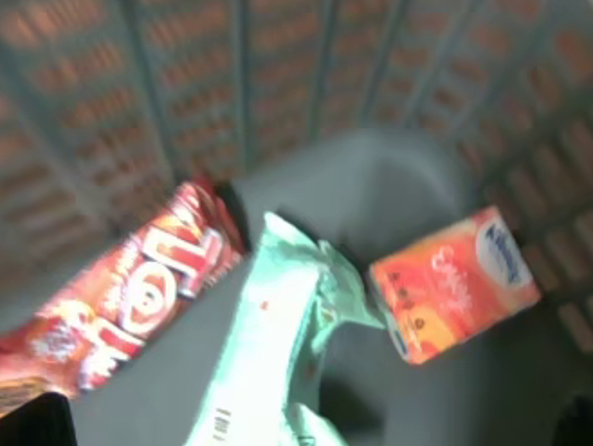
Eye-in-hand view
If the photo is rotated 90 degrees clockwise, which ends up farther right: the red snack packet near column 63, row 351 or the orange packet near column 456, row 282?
The orange packet.

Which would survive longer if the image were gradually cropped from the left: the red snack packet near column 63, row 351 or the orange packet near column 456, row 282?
The orange packet.

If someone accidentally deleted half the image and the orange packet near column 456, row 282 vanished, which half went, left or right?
Right.

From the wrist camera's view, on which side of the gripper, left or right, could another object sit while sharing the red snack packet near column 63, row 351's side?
Left.

